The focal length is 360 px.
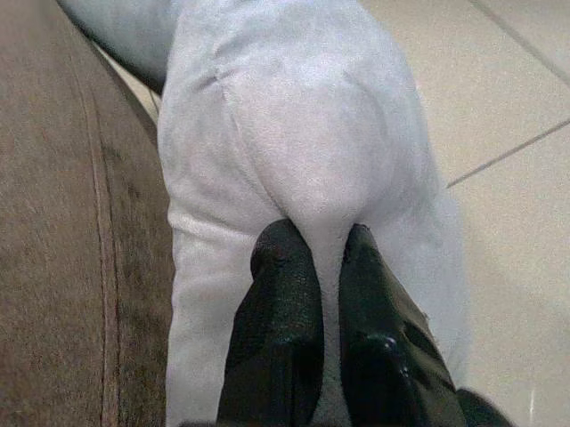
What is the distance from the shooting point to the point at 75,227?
0.175 m

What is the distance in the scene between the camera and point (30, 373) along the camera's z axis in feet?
0.439

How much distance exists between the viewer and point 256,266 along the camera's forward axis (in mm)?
77

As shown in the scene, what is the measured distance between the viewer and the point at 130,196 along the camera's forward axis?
21.4 centimetres

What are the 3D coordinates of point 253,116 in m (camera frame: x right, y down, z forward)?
(-0.009, -0.026, 0.099)

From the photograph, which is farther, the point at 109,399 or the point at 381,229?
the point at 109,399

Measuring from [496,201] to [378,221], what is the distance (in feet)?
1.494

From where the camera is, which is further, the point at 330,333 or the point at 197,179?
the point at 197,179

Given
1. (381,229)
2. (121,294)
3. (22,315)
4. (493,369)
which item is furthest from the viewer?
(493,369)

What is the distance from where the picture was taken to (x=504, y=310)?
43.7 centimetres

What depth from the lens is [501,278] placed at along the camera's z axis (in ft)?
1.473

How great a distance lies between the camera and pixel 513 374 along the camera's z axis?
413 mm

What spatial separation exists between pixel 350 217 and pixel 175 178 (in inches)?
2.96

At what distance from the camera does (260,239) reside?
0.263 feet

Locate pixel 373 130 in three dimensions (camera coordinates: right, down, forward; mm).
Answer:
(23, -22, 97)

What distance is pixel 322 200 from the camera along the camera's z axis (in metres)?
0.081

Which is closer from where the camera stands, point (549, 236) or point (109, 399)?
point (109, 399)

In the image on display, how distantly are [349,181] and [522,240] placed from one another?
471mm

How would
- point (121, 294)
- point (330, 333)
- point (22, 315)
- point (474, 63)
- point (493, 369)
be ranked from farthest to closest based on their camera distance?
point (474, 63), point (493, 369), point (121, 294), point (22, 315), point (330, 333)

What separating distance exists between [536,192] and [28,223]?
54.2cm

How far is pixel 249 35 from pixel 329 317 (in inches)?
3.83

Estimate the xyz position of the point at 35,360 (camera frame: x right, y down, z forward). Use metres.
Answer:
(-0.094, 0.055, 0.136)

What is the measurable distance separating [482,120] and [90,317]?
539mm
